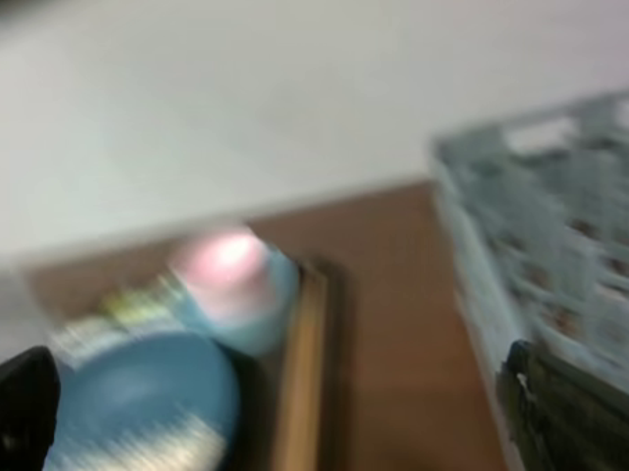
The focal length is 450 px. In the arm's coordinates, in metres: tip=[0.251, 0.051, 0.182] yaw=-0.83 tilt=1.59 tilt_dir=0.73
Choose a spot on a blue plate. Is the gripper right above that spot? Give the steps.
Blue plate: at (147, 410)
Going straight down, the gripper lands: below the image
Error right in the image ≈ -0.174 m
Error up in the image ≈ 0.202 m
Image right, in the arm's axes = (cos(yaw), sin(yaw)) = (cos(-0.83), sin(-0.83)) = (0.675, -0.738)
Image up, in the arm's axes = (-sin(yaw), cos(yaw)) = (0.738, 0.675)
Move = error right × image right + error up × image up = -0.174 × (0.675, -0.738) + 0.202 × (0.738, 0.675) = (0.032, 0.265) m
Goal = tip + move = (0.251, 0.051) + (0.032, 0.265) = (0.283, 0.316) m
Length of the move = √(0.032² + 0.265²) = 0.267 m
Lined up (within 0.02 m)? 0.267 ≥ 0.02, so no
